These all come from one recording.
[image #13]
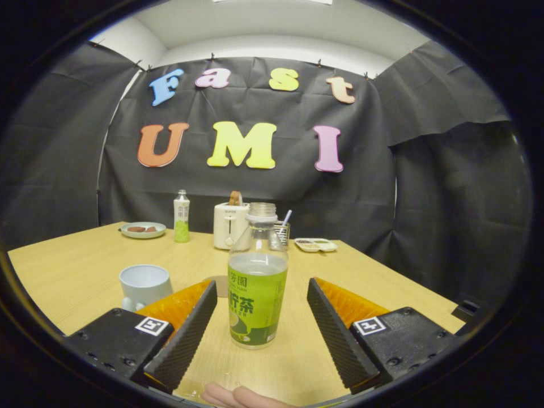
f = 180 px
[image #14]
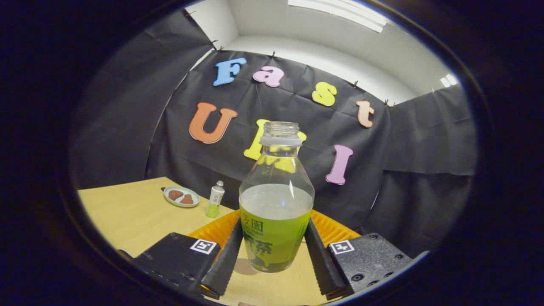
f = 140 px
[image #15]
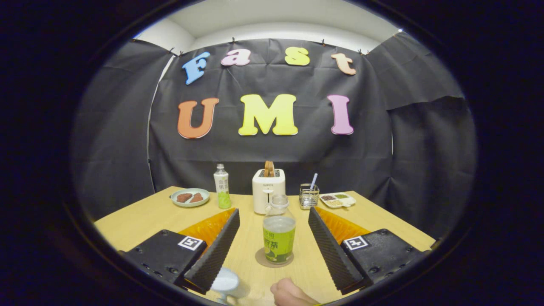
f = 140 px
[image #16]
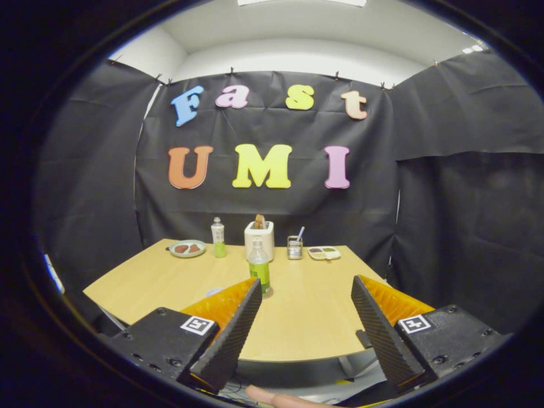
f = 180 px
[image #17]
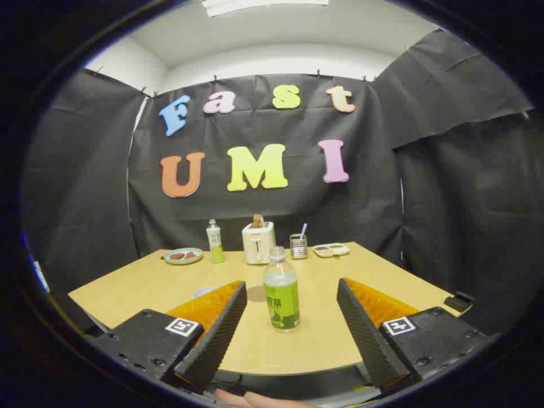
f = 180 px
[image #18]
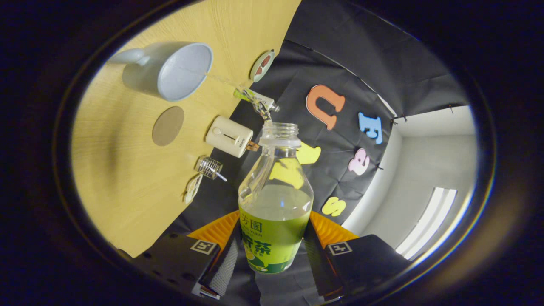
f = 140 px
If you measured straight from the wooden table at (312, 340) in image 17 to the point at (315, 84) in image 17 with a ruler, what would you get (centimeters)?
153.9 centimetres.
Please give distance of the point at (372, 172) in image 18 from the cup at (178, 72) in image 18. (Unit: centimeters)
151.3 centimetres.
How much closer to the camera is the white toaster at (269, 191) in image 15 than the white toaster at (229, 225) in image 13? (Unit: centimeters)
10.5 centimetres.
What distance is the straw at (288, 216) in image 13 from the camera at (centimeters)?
70.9 centimetres.
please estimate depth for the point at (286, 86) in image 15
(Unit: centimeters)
77.2 centimetres.
